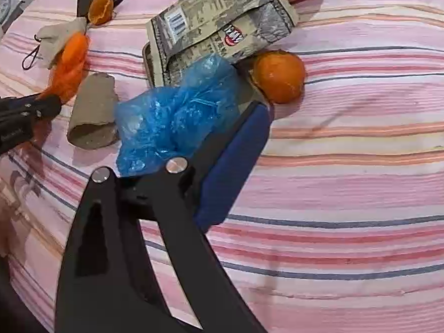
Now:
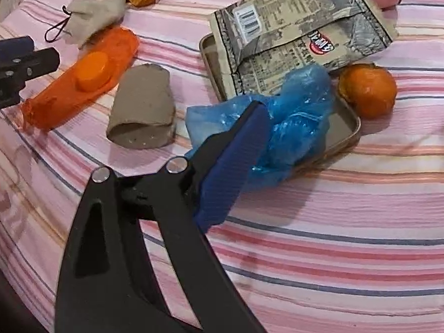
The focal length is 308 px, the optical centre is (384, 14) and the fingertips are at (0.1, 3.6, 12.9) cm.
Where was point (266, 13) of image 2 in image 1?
[191, 14]
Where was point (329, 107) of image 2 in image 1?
[229, 93]
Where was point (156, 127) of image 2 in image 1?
[102, 126]
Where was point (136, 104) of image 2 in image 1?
[88, 110]
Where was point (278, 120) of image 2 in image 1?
[178, 108]
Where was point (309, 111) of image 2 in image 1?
[205, 98]
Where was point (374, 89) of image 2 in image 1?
[278, 74]
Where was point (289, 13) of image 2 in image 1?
[209, 11]
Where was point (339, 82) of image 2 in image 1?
[252, 70]
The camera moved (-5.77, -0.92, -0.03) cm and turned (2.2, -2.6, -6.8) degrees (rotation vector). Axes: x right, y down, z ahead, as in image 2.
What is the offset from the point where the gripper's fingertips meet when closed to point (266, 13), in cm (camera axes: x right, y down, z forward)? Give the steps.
Match in image 1: (191, 14)
Lens distortion: too large to triangulate
Depth ≈ 22.5 cm
Right of the camera ≈ -9.1 cm
Down from the camera ≈ 0.0 cm
From the fingertips = (right, down, depth) − fingertips = (-9.1, 0.0, 22.5) − (0.1, 3.6, 12.9) = (-9.2, -3.6, 9.6) cm
Between the fingers? no
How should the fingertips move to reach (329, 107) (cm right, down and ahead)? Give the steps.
Match in image 1: (229, 93)
Lens distortion: too large to triangulate
Depth ≈ 16.0 cm
Right of the camera ≈ -3.0 cm
Down from the camera ≈ 5.1 cm
From the fingertips = (right, down, depth) − fingertips = (-3.0, 5.1, 16.0) − (0.1, 3.6, 12.9) = (-3.1, 1.5, 3.1) cm
Between the fingers? no
